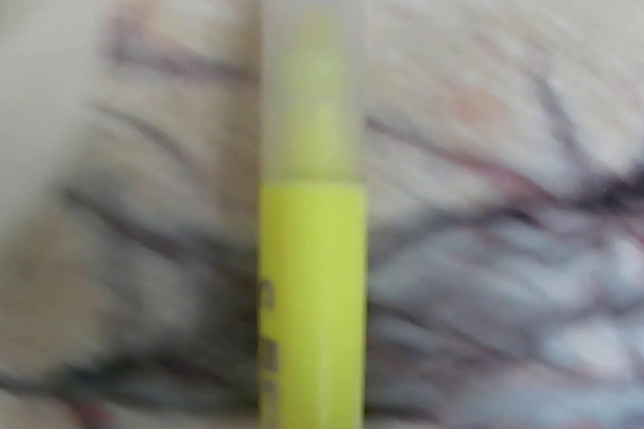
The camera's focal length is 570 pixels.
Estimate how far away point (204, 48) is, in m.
0.08
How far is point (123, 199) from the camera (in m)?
0.09
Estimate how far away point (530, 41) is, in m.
0.08
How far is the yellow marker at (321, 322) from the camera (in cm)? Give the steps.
Physical size ≈ 1.4 cm
Endpoints: (259, 321), (364, 323)
Size in the image = √((364 - 259)² + (323 - 321)²) = 105 px
Depth = focal length · physical size / size in the image = 570 · 1.4 / 105 = 7.6 cm
